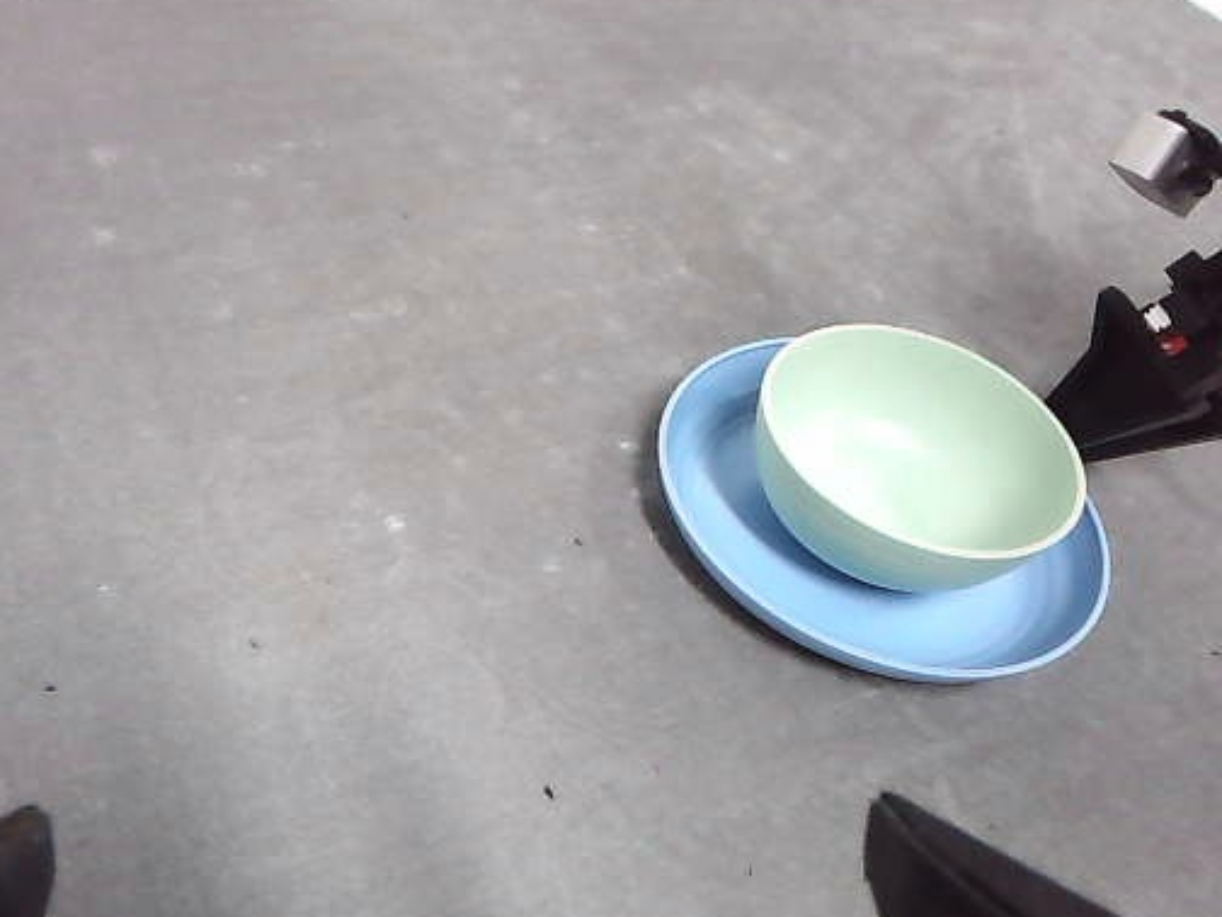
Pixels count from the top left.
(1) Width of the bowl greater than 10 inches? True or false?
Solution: false
